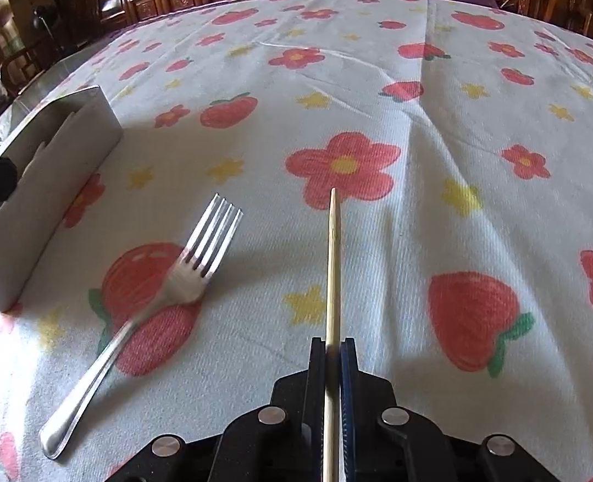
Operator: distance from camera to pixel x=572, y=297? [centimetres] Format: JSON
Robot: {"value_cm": 12.5}
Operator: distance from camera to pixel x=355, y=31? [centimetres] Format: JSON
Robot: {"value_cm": 34.2}
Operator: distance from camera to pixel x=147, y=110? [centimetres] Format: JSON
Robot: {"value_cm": 30.4}
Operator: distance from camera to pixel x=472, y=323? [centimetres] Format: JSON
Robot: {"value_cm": 13.0}
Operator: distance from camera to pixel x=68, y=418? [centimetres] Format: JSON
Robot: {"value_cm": 13.3}
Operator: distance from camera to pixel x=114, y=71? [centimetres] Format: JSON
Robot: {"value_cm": 43.6}
